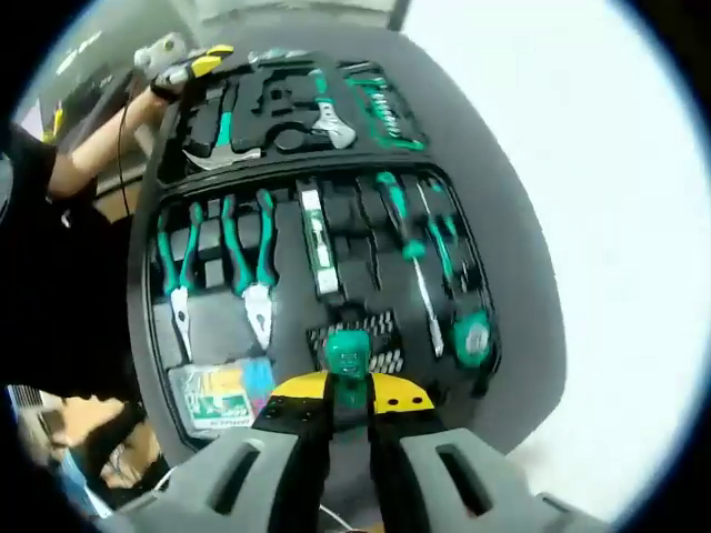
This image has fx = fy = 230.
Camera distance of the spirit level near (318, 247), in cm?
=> Approx. 22.0 cm
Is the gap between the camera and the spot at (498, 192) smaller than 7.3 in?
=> No
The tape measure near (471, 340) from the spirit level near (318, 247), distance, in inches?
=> Approx. 7.3 in
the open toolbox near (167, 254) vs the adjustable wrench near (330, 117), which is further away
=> The adjustable wrench
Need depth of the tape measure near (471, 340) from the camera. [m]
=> Approx. 0.217 m
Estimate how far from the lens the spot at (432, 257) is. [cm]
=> Approx. 24.2 cm
